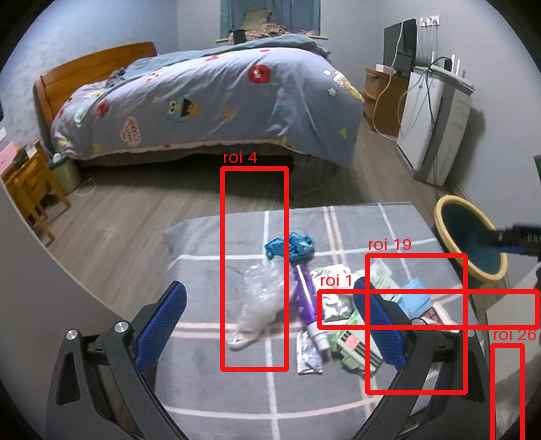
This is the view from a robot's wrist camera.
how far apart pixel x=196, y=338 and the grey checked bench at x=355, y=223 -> 339 mm
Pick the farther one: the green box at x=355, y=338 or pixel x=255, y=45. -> pixel x=255, y=45
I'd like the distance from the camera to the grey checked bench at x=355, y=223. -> 382 mm
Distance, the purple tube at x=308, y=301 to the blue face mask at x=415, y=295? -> 157 mm
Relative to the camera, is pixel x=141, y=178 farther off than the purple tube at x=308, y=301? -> yes
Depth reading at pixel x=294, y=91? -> 559 mm
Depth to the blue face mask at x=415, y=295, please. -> 231 mm
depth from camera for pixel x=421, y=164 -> 845 mm
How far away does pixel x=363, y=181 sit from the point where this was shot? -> 884 mm
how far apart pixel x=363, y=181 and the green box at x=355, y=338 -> 817 mm
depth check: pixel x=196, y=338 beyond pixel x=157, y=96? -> no
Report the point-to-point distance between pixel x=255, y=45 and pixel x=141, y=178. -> 864 mm
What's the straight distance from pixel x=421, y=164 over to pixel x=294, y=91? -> 770 mm
